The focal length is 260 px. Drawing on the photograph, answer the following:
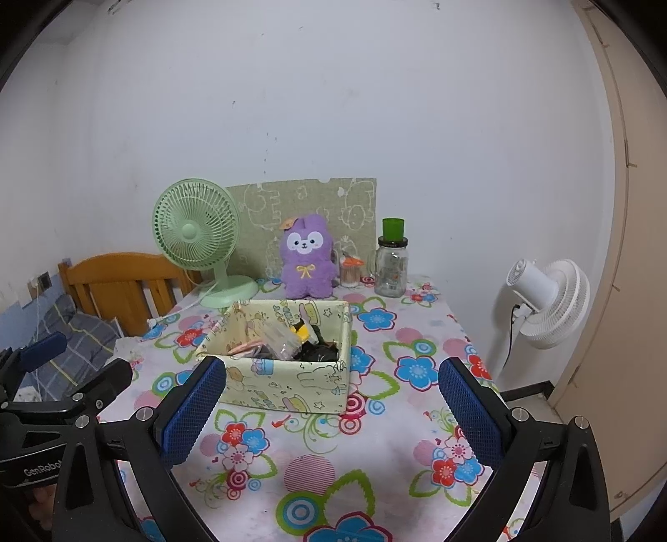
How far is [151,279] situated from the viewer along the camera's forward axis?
760 mm

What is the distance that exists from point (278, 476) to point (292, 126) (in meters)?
0.742

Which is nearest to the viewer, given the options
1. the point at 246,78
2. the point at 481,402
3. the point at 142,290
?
the point at 481,402

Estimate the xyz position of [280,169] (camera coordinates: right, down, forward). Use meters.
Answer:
(-0.140, -0.319, 0.642)

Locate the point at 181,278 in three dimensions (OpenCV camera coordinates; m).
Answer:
(-0.491, -0.023, 0.739)

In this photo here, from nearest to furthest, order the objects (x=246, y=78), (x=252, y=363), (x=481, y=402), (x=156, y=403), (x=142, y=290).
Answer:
(x=481, y=402) → (x=252, y=363) → (x=156, y=403) → (x=246, y=78) → (x=142, y=290)

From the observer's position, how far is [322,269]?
0.625 m

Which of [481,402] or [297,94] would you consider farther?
[297,94]

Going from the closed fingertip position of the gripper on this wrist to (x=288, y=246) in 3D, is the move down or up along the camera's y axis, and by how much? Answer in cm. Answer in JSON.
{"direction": "up", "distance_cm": 13.5}

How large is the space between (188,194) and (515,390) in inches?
60.55

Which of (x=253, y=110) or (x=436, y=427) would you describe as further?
(x=253, y=110)

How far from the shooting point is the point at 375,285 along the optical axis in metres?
0.647

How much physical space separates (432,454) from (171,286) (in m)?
0.906

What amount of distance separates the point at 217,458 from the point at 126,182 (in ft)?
3.015

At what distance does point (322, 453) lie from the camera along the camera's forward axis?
0.263 meters

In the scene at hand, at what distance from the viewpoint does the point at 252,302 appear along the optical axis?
1.388ft

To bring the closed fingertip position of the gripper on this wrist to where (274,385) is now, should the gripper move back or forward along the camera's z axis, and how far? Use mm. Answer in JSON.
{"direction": "forward", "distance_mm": 166}

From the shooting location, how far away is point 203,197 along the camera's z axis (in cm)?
46.9

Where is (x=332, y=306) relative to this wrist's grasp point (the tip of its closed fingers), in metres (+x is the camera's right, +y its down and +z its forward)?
(0.001, -0.004, 0.284)

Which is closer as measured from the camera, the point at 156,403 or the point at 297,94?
the point at 156,403

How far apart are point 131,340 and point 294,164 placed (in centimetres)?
74.5

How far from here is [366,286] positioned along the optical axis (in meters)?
0.689

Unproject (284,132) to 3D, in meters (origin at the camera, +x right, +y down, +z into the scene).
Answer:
(-0.126, -0.413, 0.597)

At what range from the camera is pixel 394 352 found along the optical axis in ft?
1.422

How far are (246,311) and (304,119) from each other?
0.519 metres

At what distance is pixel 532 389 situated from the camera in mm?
988

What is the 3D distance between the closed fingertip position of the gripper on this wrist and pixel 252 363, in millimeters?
188
